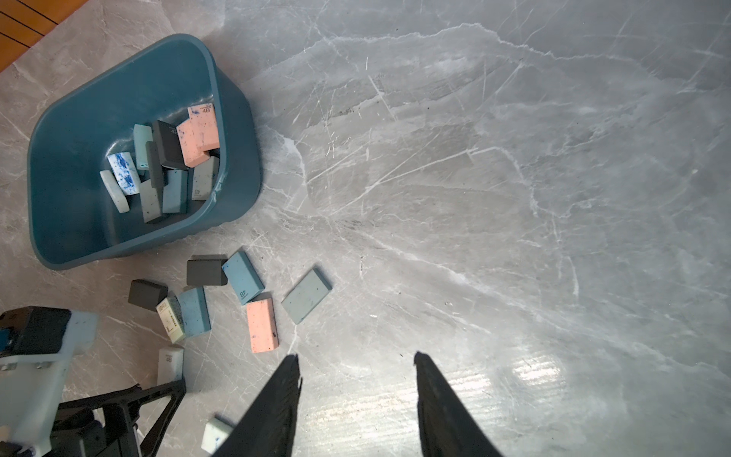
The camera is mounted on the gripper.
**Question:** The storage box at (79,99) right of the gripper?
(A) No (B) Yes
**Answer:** (A)

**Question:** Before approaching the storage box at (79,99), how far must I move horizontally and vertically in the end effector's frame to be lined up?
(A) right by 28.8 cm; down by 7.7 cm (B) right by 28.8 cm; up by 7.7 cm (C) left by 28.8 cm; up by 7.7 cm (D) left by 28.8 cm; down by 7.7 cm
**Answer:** (C)

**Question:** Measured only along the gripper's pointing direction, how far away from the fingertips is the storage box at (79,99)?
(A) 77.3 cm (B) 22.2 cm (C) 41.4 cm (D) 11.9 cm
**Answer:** (B)

